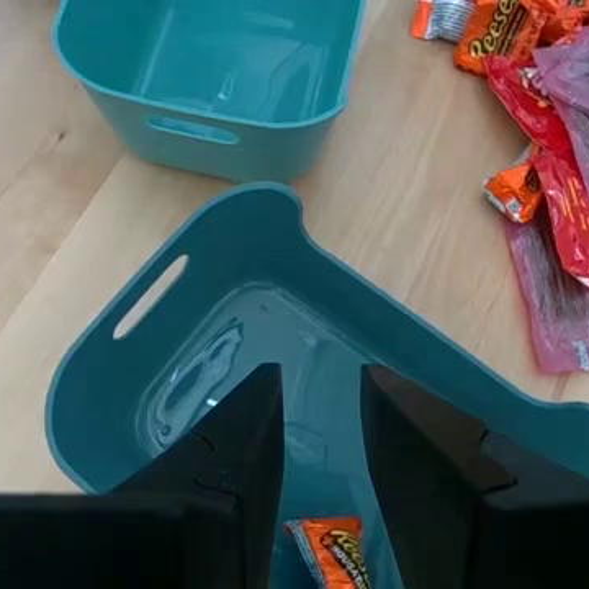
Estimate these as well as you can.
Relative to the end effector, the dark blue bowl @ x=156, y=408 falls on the left.
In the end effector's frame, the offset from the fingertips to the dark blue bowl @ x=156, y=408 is 7.1 cm left, 8.8 cm down and 13.7 cm forward.
